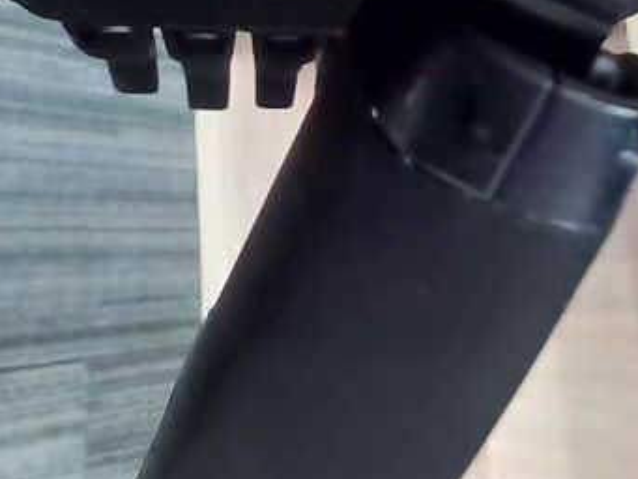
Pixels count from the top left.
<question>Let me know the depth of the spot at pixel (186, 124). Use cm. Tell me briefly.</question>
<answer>The camera is 59.6 centimeters from the spot at pixel (186, 124).</answer>
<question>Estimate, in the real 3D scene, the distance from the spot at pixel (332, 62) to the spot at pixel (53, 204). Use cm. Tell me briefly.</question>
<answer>Best guess: 52.1 centimeters.</answer>
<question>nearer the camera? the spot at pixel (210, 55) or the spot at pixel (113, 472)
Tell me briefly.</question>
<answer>The closer one is the spot at pixel (210, 55).</answer>
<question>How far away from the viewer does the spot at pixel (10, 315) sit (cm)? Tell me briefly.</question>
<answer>Roughly 48.4 centimeters.</answer>
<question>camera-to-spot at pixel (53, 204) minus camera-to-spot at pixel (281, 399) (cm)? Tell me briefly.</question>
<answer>Something like 45.3 centimeters.</answer>
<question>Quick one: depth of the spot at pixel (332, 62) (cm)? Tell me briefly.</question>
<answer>Roughly 5.4 centimeters.</answer>
